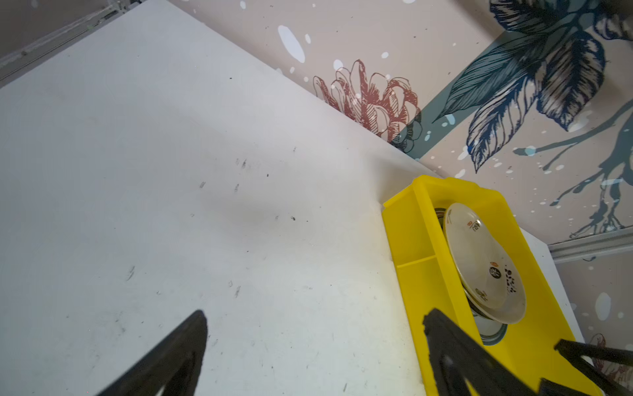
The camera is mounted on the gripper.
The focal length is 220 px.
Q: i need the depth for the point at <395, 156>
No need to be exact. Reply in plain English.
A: The point at <395, 156> appears at a camera distance of 19 inches.
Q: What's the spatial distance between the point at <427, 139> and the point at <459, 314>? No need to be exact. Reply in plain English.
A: distance from the point at <427, 139> to the point at <459, 314> is roughly 14 inches
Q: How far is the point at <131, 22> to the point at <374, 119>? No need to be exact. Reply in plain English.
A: A string stretched from the point at <131, 22> to the point at <374, 119> would measure 17 inches.
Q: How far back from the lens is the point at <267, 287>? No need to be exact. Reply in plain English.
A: From where the picture was taken, the point at <267, 287> is about 10 inches away.
